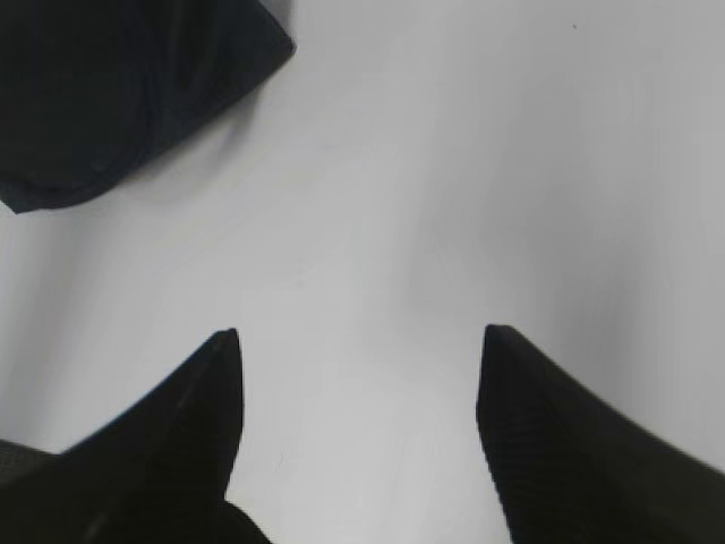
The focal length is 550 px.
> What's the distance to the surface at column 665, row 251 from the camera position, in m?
The z-distance from the camera to the surface at column 665, row 251 is 0.355 m.
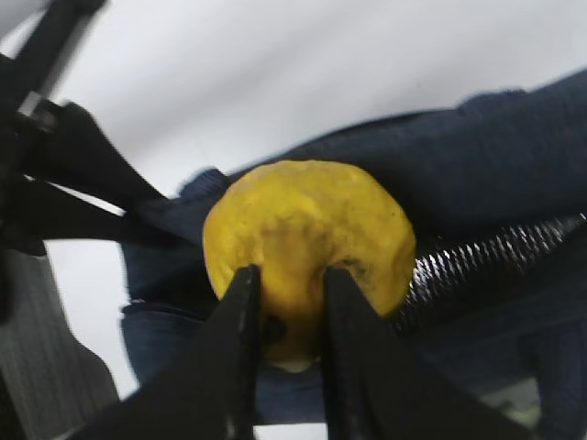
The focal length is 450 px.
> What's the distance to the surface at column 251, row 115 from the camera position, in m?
The z-distance from the camera to the surface at column 251, row 115 is 0.426 m.
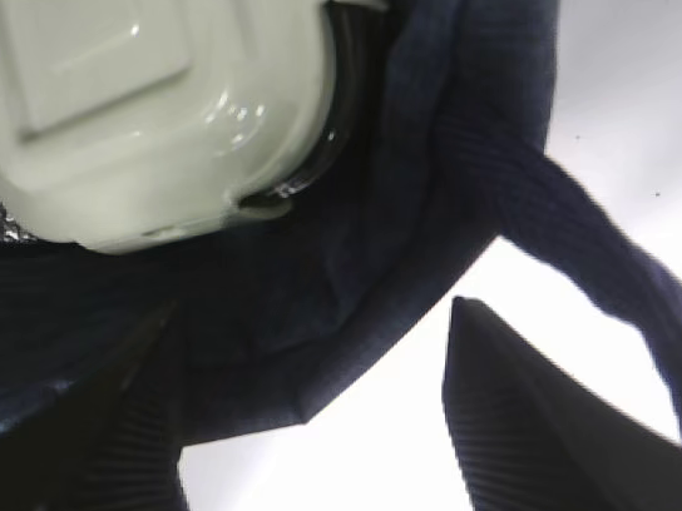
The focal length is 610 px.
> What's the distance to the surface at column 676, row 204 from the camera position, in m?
The z-distance from the camera to the surface at column 676, row 204 is 0.213 m.
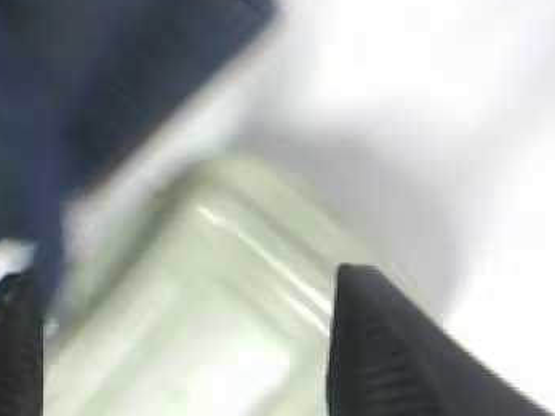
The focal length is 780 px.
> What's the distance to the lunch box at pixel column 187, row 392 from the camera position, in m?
The z-distance from the camera to the lunch box at pixel column 187, row 392 is 0.253 m.
